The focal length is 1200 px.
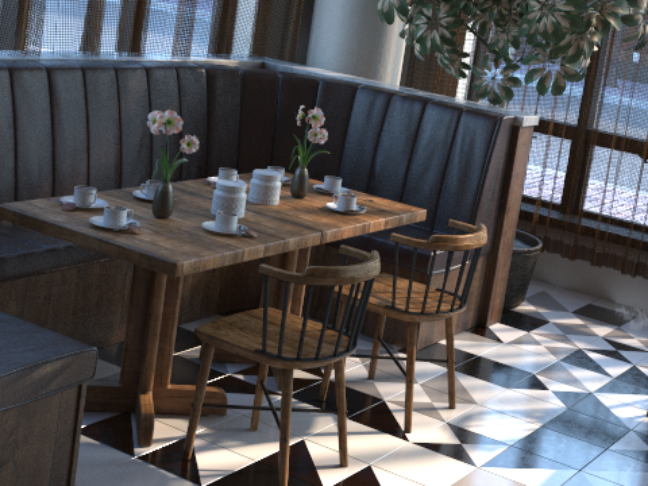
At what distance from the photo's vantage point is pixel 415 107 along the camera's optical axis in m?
6.26

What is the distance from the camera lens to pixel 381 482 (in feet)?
14.4

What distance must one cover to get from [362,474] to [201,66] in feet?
8.83

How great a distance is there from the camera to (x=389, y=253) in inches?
229

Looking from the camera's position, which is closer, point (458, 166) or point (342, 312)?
point (342, 312)

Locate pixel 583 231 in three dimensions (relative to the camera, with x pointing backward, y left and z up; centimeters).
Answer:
(-723, -159, 7)

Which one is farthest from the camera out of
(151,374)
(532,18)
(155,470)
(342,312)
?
(532,18)

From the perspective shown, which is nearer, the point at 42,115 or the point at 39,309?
the point at 39,309

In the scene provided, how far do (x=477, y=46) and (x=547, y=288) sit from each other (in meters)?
1.57

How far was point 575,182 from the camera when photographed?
7.13m

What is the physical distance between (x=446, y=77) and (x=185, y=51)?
1.82 metres

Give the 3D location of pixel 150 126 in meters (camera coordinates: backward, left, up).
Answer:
(-4.53, 0.65, 0.44)

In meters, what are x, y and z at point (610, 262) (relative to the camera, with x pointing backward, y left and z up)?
(-7.15, -1.73, -0.12)

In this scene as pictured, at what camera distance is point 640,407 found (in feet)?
18.1

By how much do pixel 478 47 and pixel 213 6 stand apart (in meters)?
1.75

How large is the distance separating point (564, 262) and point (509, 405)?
2.30 meters

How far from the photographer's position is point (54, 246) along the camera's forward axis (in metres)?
4.95

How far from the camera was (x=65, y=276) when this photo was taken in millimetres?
5061

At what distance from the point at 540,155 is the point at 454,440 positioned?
115 inches

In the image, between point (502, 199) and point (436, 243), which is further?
point (502, 199)

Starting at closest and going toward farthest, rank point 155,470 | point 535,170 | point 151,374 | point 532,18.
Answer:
point 155,470
point 151,374
point 532,18
point 535,170

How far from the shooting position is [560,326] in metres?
6.62

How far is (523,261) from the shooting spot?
263 inches
